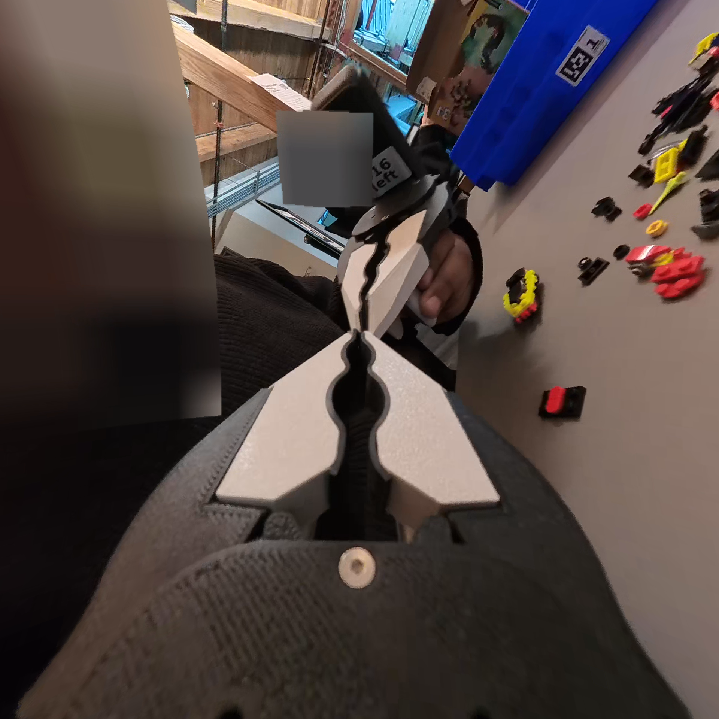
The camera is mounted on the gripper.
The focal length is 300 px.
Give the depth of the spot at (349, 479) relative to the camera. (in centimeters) about 23.4 cm
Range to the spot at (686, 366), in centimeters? about 11.8 cm
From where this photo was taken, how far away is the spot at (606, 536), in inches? about 4.6 in
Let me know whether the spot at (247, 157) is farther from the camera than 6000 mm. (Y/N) N
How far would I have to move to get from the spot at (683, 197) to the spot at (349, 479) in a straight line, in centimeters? about 26.2 cm
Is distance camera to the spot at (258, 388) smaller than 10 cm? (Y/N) N
